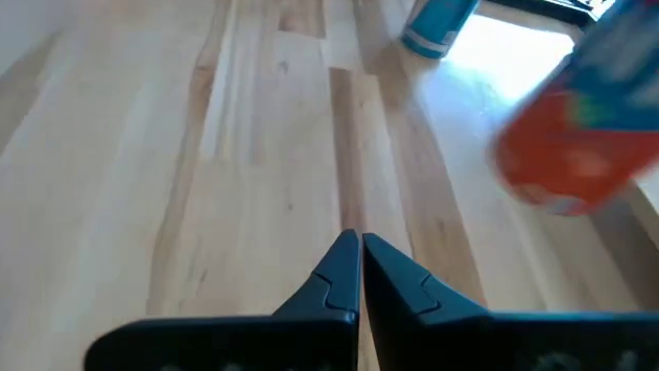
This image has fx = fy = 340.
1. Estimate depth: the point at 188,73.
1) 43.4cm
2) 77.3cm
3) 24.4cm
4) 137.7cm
3
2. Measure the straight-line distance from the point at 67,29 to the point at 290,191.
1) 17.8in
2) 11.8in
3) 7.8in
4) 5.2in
3
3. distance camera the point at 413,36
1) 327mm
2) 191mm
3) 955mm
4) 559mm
1
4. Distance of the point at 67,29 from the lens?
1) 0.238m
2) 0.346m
1
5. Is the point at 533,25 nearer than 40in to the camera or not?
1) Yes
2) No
1
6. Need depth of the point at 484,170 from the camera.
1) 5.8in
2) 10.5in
2
